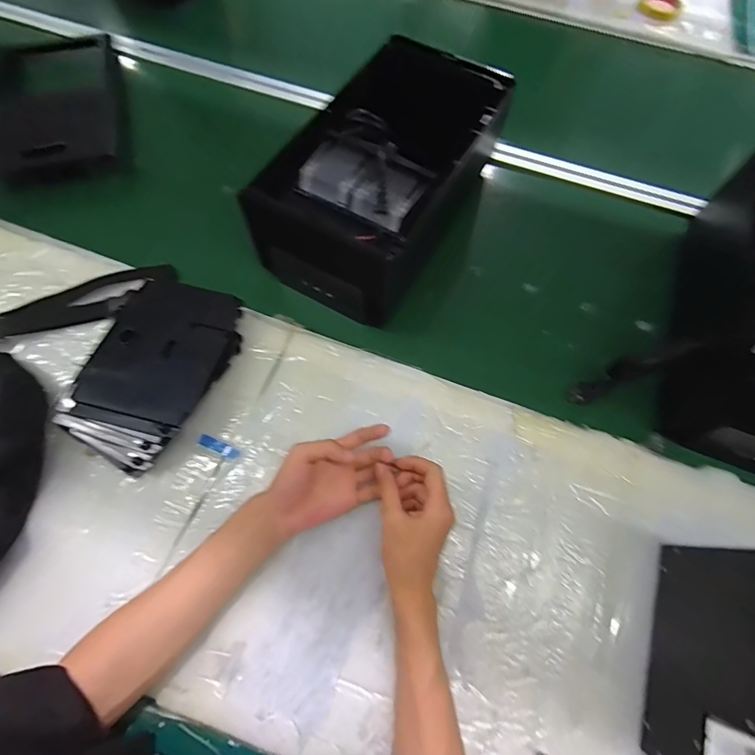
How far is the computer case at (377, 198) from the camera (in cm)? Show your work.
Edges: (449, 53), (292, 288)
Real size ~ 37.9 cm
Size in pixels = sqrt((449 - 292)**2 + (288 - 53)**2) = 283 px
Focal length ~ 400 px
Depth = focal length * real size / size in pixels = 400 * 37.9 / 283 = 53.6 cm
